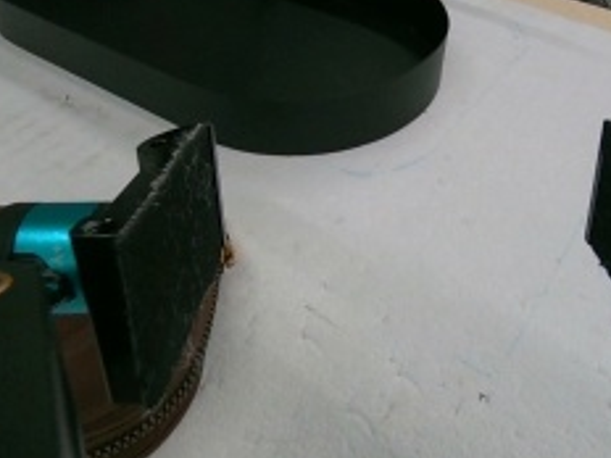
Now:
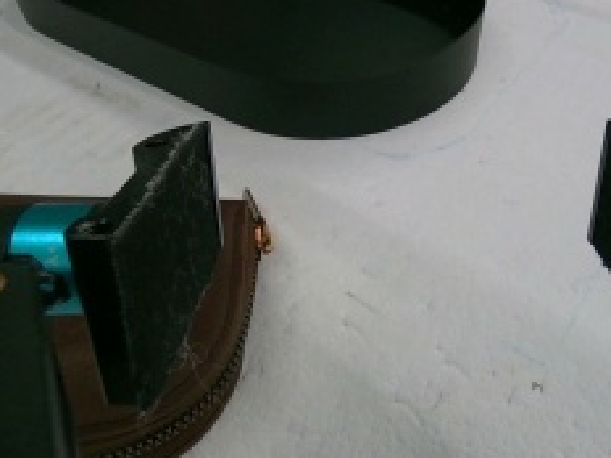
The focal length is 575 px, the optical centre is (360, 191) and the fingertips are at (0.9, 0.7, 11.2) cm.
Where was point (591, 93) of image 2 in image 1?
[547, 116]
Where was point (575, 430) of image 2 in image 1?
[517, 439]
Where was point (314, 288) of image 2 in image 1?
[275, 301]
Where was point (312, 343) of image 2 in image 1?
[270, 355]
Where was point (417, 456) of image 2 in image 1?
out of view
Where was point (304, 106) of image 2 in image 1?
[271, 123]
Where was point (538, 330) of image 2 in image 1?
[487, 343]
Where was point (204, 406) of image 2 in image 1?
[162, 415]
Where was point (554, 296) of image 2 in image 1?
[503, 311]
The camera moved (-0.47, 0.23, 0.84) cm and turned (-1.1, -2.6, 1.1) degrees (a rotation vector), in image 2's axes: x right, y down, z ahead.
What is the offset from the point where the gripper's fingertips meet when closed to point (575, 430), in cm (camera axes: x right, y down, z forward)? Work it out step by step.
Same point in image 1: (517, 439)
Lens distortion: small
Without the rotation = (517, 439) rotated by (1.1, 2.6, -1.1) degrees = (549, 426)
Disparity in x = 549 − 575 = -26 px
Pixels from centre = 549 − 360 = 189 px
Depth = (focal length × move right − pixels from centre × move ahead) ÷ disparity = (575 × (-0.47) − 189 × 0.84) ÷ (-26) = (-270.25 − 158.76) ÷ (-26) = -429.01 ÷ (-26) = 16.5 cm
Right of the camera = (x − centre x) × depth ÷ focal length = (575 − 360) × 16.5 ÷ 575 = 6.2 cm
Down from the camera = (y − centre y) × depth ÷ focal length = (430 − 191) × 16.5 ÷ 575 = 6.9 cm
From the fingertips = (right, down, depth) − fingertips = (6.2, 6.9, 16.5) − (0.9, 0.7, 11.2) = (5.3, 6.2, 5.3) cm
Is that point where the fingertips would close? no
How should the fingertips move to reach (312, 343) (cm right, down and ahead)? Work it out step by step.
Same point in image 1: (270, 355)
Lens distortion: small
Without the rotation = (270, 355) rotated by (1.1, 2.6, -1.1) degrees = (300, 344)
Disparity in x = 300 − 312 = -12 px
Pixels from centre = 300 − 360 = -60 px
Depth = (focal length × move right − pixels from centre × move ahead) ÷ disparity = (575 × (-0.47) − (-60) × 0.84) ÷ (-12) = (-270.25 − (-50.4)) ÷ (-12) = -219.85 ÷ (-12) = 18.3 cm
Right of the camera = (x − centre x) × depth ÷ focal length = (312 − 360) × 18.3 ÷ 575 = -1.5 cm
Down from the camera = (y − centre y) × depth ÷ focal length = (343 − 191) × 18.3 ÷ 575 = 4.8 cm
From the fingertips = (right, down, depth) − fingertips = (-1.5, 4.8, 18.3) − (0.9, 0.7, 11.2) = (-2.4, 4.1, 7.1) cm
Is that point where the fingertips would close? no
